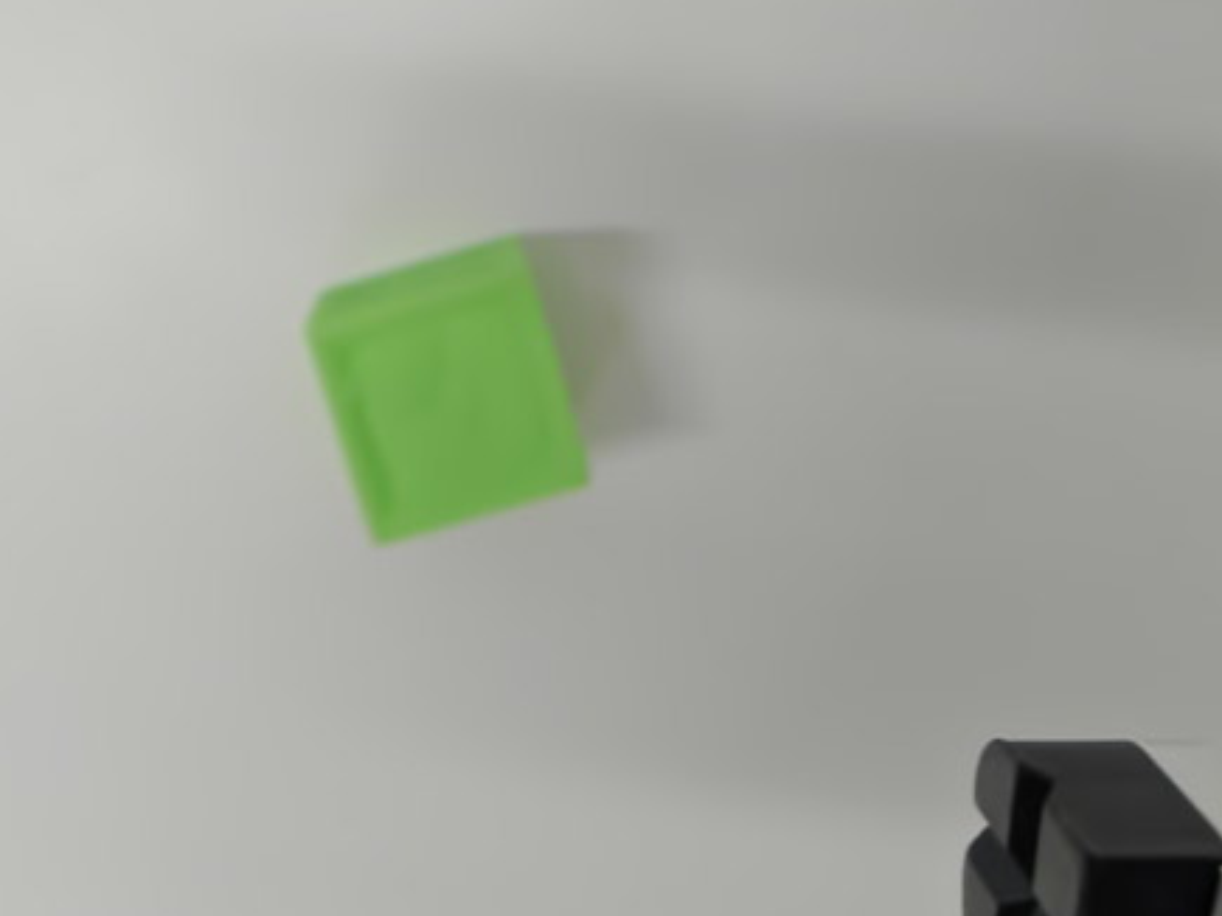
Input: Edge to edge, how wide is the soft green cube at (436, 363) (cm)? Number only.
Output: 5.3
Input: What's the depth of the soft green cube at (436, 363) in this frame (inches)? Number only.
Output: 12.8
